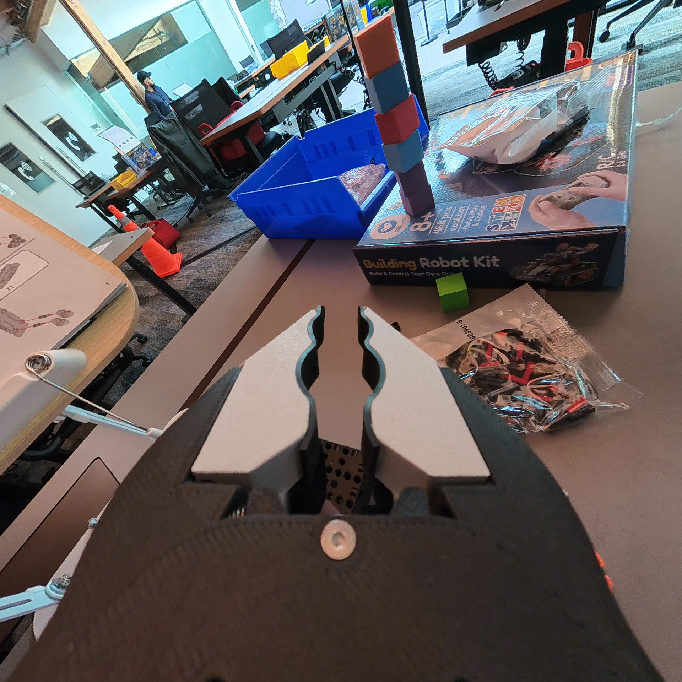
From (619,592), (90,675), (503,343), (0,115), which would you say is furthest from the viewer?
(0,115)

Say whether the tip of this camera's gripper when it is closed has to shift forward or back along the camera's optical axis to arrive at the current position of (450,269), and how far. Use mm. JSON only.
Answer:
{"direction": "forward", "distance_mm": 131}

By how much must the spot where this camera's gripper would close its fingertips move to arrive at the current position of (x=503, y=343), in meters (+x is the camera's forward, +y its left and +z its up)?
(0.083, -0.133, -0.018)

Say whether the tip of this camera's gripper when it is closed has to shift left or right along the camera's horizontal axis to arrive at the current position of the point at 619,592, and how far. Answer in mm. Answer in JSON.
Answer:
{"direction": "right", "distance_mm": 137}

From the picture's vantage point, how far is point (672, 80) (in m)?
1.448

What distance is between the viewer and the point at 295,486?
21.5 centimetres

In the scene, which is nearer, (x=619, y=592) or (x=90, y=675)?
(x=90, y=675)

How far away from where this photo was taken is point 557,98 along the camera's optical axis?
0.888ft

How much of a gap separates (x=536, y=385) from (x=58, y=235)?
1.179 ft

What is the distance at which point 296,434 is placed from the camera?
2.82 inches

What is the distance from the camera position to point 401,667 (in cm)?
3.7

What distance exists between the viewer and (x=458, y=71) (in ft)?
9.599

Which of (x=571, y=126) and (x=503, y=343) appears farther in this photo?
(x=571, y=126)

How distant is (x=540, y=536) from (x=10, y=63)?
28.655 feet

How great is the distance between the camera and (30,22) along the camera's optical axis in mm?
4797

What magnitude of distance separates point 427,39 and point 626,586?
6325 millimetres

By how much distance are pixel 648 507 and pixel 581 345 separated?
0.104 meters

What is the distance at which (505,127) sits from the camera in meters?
0.274

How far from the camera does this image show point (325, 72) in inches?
84.20

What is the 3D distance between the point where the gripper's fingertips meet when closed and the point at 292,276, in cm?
32.6

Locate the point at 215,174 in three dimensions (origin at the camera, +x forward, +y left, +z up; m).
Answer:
(3.569, 1.571, 2.080)

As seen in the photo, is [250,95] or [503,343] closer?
[503,343]

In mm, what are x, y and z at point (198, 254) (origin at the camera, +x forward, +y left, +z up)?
(3012, 1501, 910)

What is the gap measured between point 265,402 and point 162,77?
23.716 ft

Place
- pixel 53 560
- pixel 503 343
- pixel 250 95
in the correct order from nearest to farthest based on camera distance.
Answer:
pixel 503 343 → pixel 53 560 → pixel 250 95

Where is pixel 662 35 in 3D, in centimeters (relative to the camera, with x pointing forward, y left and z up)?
(173.5, -195.2, 185.1)

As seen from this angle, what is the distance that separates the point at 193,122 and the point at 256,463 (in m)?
3.294
